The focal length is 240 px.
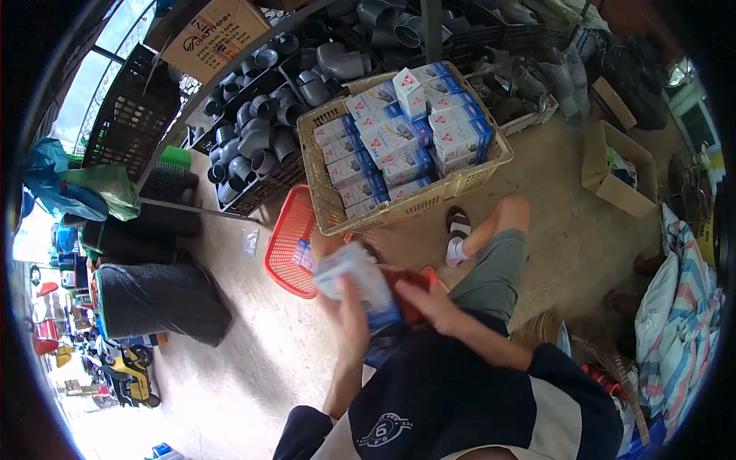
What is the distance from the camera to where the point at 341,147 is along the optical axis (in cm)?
65.5

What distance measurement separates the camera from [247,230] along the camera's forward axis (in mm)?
1282

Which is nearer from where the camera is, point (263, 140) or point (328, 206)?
point (328, 206)

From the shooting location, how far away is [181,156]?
55.46 inches

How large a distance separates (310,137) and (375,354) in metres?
0.593

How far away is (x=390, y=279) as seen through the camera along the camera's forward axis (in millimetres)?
318

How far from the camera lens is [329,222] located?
591 millimetres

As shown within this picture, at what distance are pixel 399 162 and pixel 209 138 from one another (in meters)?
1.097

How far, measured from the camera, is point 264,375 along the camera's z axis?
1204mm

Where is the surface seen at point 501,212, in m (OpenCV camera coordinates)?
(0.354, -0.061, 0.577)

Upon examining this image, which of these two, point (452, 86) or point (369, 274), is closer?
point (369, 274)

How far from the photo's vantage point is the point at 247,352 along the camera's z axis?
4.046ft

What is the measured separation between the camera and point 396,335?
0.481 metres

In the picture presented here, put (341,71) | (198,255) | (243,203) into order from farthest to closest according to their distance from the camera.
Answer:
(198,255) > (243,203) > (341,71)

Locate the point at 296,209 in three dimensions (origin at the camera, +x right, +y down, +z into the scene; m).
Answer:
(-0.344, -0.115, 1.026)

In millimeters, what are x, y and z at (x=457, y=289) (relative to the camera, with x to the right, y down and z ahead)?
(224, 145, 579)

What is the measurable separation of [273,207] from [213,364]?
1.320 metres

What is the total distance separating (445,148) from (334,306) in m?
0.402

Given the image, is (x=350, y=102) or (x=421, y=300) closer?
(x=421, y=300)

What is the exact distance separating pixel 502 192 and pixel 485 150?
571 mm

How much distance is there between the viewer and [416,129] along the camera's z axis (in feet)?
1.733

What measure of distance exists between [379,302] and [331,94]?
0.842 meters

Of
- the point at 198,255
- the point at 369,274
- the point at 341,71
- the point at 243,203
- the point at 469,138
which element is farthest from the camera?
the point at 198,255
